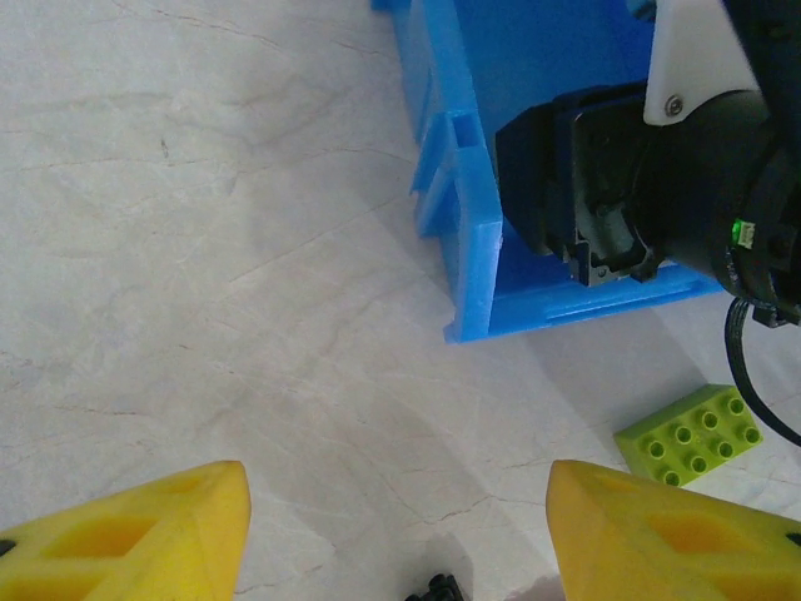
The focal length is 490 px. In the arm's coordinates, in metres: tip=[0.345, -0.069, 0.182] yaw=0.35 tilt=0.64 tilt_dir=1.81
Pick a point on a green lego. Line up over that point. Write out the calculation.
Green lego: at (688, 438)
Spot straight below the gripper: (368, 426)
Offset right in the picture ~ 0.158 m
Offset up in the picture ~ -0.007 m
Picture right, in the arm's axes = (cos(yaw), sin(yaw)) = (cos(0.35), sin(0.35)) = (0.939, 0.343)
Picture up, in the arm's axes = (-sin(yaw), cos(yaw)) = (-0.343, 0.939)
Move = offset right * picture right + offset up * picture up = 0.158 * (0.939, 0.343) + (-0.007) * (-0.343, 0.939) = (0.151, 0.048) m
Target = tip + move = (0.345, -0.069) + (0.151, 0.048) = (0.496, -0.021) m
Distance to move = sqrt(0.151**2 + 0.048**2) = 0.158 m
Lined up before moving (within 0.02 m)? 0.158 >= 0.02, so no
